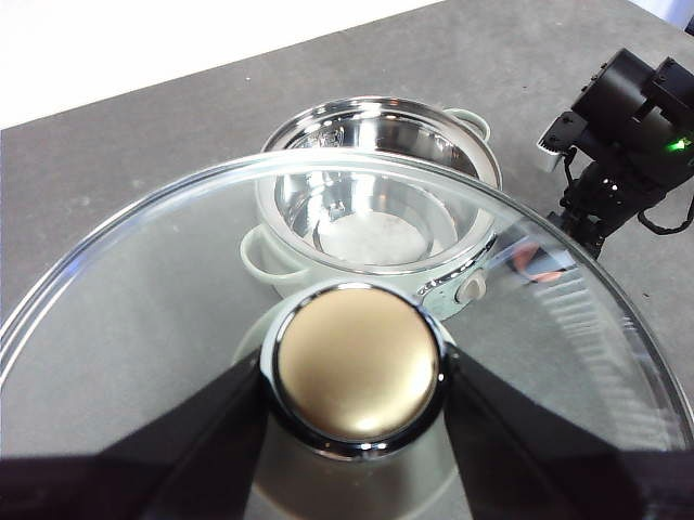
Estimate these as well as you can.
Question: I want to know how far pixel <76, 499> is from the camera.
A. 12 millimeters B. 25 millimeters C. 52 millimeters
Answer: C

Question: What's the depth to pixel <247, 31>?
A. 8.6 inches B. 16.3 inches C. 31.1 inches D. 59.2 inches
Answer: C

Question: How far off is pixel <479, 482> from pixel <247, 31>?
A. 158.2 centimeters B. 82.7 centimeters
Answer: B

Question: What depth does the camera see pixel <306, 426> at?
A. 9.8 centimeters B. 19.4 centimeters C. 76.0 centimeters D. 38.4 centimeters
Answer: A

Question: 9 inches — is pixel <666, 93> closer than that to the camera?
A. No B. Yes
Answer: A

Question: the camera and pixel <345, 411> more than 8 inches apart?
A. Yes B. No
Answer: B

